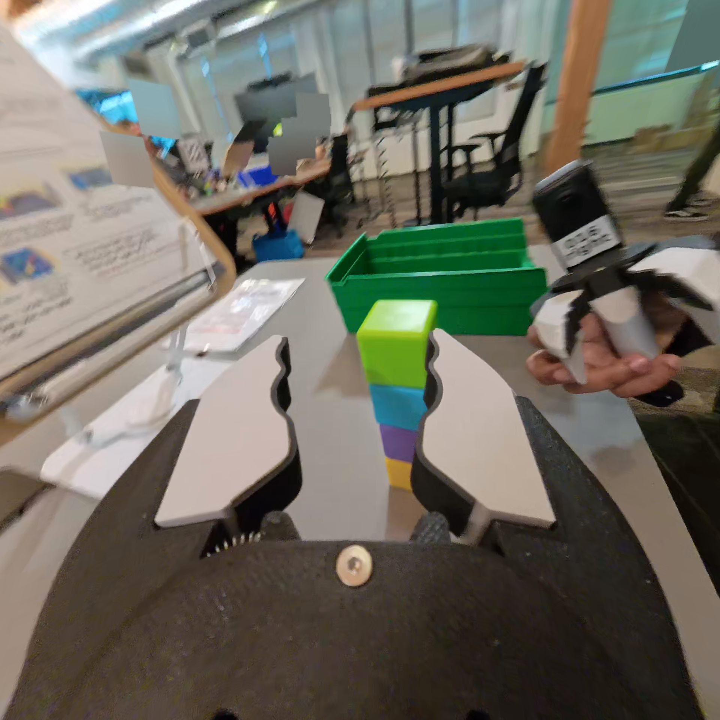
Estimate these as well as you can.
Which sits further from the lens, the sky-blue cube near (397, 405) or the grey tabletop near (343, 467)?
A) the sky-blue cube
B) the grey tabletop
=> B
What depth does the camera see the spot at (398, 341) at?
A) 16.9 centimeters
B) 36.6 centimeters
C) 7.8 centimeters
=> A
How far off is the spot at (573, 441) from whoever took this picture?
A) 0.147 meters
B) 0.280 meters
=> B
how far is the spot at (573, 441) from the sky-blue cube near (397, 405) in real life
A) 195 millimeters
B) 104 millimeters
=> A
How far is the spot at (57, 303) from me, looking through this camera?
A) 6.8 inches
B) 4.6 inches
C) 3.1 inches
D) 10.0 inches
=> D
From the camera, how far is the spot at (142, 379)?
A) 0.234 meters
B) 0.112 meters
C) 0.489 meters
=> C
